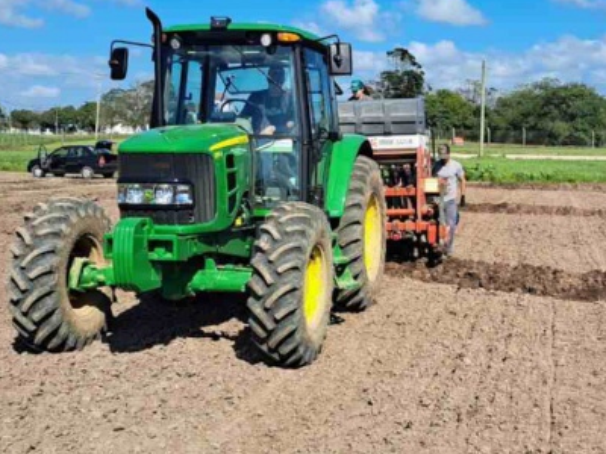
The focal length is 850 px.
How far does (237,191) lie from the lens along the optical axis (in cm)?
673

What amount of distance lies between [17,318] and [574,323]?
203 inches

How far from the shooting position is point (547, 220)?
1857 cm

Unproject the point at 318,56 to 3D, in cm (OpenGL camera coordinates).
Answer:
(14, 159, -803)

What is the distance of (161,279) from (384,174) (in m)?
5.58

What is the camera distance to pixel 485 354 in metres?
7.05

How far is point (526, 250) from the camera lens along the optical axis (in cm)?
1341

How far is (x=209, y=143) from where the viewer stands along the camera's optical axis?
6.39 m

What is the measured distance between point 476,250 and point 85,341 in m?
7.96

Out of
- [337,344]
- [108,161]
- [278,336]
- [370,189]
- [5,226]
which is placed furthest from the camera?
[108,161]

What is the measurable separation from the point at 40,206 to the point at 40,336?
103 centimetres

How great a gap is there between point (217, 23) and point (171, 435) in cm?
361

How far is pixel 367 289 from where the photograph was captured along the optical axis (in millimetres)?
8543

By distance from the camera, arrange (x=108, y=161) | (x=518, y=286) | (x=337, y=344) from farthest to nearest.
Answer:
(x=108, y=161) > (x=518, y=286) > (x=337, y=344)

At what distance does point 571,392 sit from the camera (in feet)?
20.0

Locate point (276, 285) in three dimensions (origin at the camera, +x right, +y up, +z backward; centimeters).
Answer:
(-19, -41, -600)

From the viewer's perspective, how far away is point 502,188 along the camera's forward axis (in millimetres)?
28749

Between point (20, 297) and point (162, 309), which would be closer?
point (20, 297)

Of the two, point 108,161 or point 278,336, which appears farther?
point 108,161

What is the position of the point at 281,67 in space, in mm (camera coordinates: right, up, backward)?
(-192, 1370, -7350)

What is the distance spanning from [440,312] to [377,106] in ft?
16.3

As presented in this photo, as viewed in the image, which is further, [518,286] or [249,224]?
[518,286]

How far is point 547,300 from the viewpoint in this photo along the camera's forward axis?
942cm
